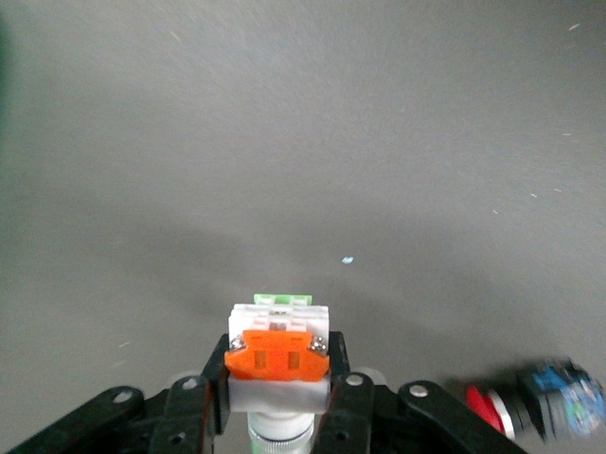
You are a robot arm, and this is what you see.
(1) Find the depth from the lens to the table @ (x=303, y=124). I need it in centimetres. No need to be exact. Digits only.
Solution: 23
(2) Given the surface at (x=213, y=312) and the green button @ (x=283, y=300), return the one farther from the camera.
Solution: surface at (x=213, y=312)
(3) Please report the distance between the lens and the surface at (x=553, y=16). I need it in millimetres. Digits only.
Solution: 202
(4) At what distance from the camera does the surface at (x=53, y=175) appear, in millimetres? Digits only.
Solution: 248
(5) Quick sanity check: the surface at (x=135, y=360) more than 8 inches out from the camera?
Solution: yes
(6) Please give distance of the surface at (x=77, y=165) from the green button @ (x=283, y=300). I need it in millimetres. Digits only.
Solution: 184
